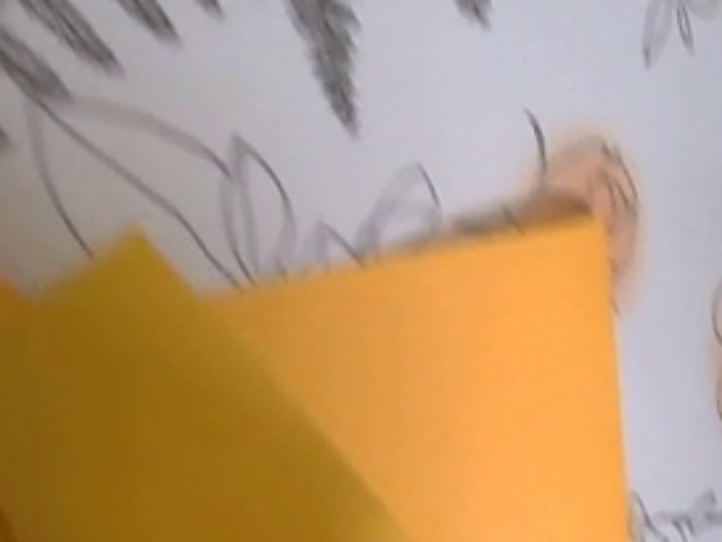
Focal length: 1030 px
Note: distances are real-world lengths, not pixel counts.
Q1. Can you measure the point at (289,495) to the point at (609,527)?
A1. 0.047 metres.

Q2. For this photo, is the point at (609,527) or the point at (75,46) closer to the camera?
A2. The point at (75,46).

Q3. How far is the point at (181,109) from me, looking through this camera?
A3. 0.083 metres.

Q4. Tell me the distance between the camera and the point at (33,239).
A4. 0.075 metres.

